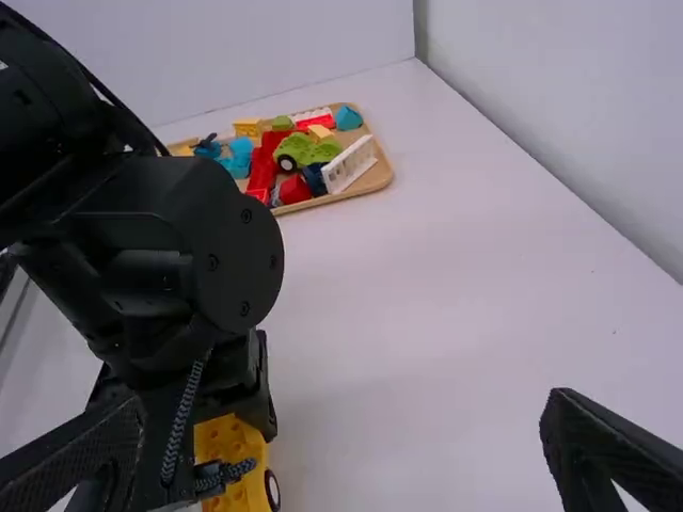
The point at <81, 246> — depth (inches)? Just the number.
6.8
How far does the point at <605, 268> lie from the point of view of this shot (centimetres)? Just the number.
41.5
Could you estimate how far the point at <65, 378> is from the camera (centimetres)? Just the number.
42.1
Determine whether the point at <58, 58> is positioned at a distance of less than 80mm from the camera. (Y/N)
N
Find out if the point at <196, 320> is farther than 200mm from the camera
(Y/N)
N
